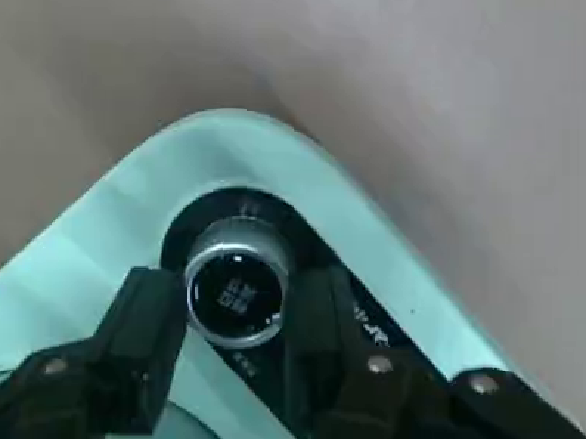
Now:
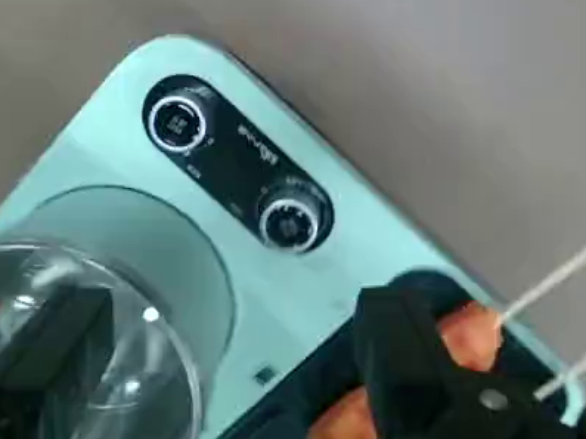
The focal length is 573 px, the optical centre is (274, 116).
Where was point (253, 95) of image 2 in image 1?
[375, 240]
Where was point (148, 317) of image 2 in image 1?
out of view
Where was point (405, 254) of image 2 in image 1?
out of view
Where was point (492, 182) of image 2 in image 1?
out of view
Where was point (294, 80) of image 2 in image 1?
[408, 196]
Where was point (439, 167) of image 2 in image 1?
out of view
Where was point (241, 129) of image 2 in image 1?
[344, 299]
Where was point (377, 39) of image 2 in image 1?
[552, 145]
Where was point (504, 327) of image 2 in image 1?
out of view
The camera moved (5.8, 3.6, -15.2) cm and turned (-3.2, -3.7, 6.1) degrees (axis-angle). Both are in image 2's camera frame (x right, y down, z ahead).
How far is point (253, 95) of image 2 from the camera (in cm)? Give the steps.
In image 1: (375, 240)
Lens distortion: small
Corrected for the turn = (375, 240) rotated by (3.2, 3.7, -6.1) degrees = (423, 195)
Parallax in x = 423 − 253 = 170 px
Pixels from centre = 423 − 274 = 149 px
Depth = (focal length × move right − pixels from centre × move ahead) / parallax = (573 × 5.8 − 149 × (-15.2)) / 170 = (3323.4 − (-2264.8)) / 170 = 5588.2 / 170 = 32.9 cm
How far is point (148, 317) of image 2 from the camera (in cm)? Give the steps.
In image 1: out of view, so can't triangulate
Depth by eye ≈ 26.0 cm
